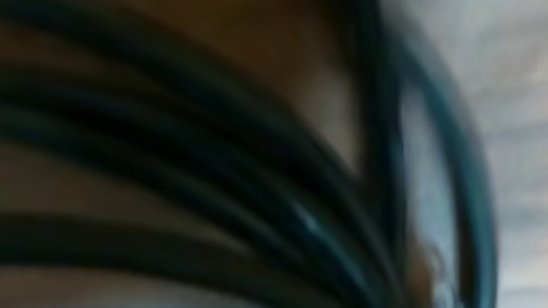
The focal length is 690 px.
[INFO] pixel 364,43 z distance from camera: 8.2 cm
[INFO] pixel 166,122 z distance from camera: 8.4 cm
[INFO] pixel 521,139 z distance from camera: 8.8 cm
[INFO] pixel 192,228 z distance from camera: 9.1 cm
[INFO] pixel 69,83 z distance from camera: 8.2 cm
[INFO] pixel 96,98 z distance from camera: 8.3 cm
